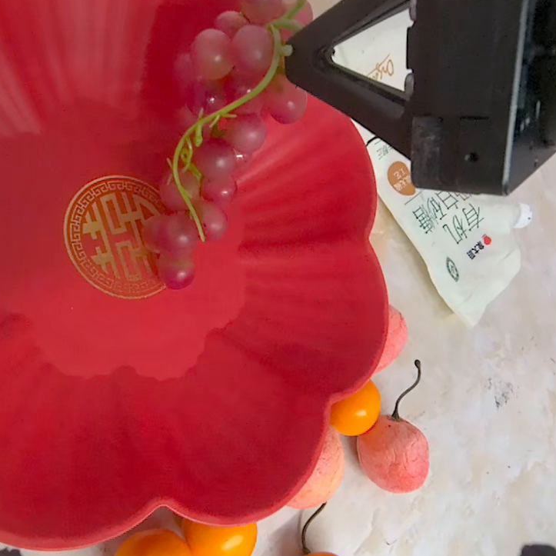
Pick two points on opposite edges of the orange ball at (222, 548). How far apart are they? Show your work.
Actual size ≈ 2.8 cm
Edges: (189, 547), (253, 550)
Size in pixels = sqrt((253 - 189)^2 + (550 - 547)^2) = 64 px
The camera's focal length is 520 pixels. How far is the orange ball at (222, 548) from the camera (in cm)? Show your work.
Distance = focal length * actual size / size in pixels = 520 * 2.8 / 64 = 22.8 cm
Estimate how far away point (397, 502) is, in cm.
30.7
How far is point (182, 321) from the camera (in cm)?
25.9
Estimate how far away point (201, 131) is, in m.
0.23
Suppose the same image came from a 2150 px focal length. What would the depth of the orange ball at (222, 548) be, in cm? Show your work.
Distance = focal length * actual size / size in pixels = 2150 * 2.8 / 64 = 94.1 cm
